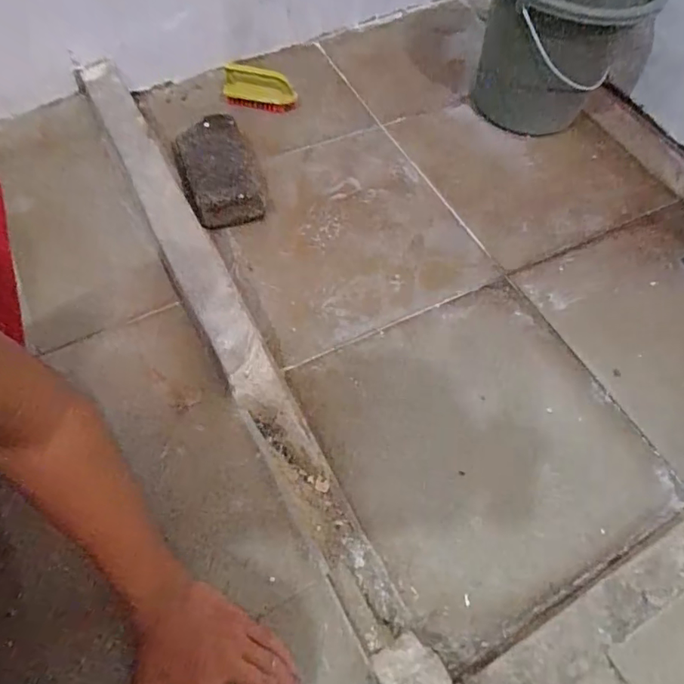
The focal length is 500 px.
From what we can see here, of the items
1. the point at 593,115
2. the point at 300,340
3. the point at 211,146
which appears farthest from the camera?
the point at 593,115

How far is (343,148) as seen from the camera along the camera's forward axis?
89.6 cm

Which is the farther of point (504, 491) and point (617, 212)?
point (617, 212)

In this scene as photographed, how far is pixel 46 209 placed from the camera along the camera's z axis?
78.0 cm

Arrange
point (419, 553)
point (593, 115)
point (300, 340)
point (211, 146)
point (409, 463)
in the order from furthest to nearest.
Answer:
point (593, 115), point (211, 146), point (300, 340), point (409, 463), point (419, 553)

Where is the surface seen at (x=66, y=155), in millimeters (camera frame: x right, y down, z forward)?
(-450, -304, 820)

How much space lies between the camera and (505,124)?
945mm

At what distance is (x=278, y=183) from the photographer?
0.869 m

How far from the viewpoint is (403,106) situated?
3.338ft

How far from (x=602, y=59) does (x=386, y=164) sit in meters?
0.391

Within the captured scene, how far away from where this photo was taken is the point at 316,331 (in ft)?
2.358

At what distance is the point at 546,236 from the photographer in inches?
32.43

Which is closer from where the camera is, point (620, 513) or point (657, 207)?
point (620, 513)

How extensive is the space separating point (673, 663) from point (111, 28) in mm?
1218

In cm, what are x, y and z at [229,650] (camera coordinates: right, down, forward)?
(-10.1, 27.7, 45.2)

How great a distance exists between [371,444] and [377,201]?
0.421 meters

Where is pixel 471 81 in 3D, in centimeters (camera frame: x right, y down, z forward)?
(24.2, -48.7, 94.2)

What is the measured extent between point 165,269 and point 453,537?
0.512m

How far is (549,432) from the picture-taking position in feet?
2.178

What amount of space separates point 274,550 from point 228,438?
0.137 metres

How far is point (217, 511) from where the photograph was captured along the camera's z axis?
1.811ft

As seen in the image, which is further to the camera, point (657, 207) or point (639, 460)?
point (657, 207)

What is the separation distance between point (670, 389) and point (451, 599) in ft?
1.393
